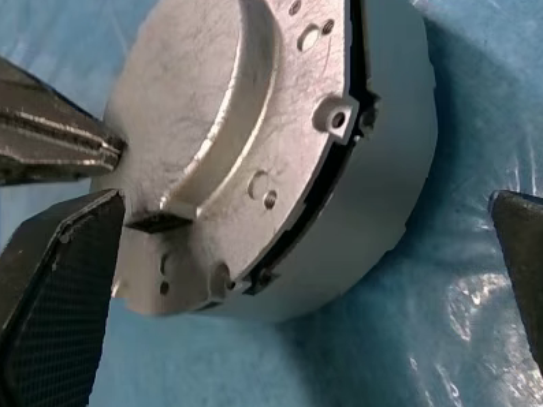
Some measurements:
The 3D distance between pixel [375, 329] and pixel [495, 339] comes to 2.6 cm.
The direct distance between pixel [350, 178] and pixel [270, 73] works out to 2.6 cm.
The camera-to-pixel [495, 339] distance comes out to 10.6 cm.
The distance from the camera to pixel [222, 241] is 10.3 cm.
